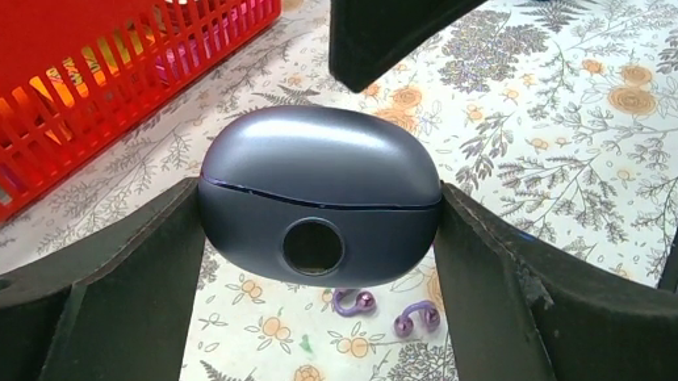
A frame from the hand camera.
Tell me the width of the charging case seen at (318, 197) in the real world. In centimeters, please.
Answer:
Approximately 6.0 cm.
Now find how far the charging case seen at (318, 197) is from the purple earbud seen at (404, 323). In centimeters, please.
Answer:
Approximately 23.8 cm.
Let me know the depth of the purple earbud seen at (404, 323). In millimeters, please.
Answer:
Approximately 328 mm.
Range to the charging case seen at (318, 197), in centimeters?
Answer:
Approximately 12.3 cm.
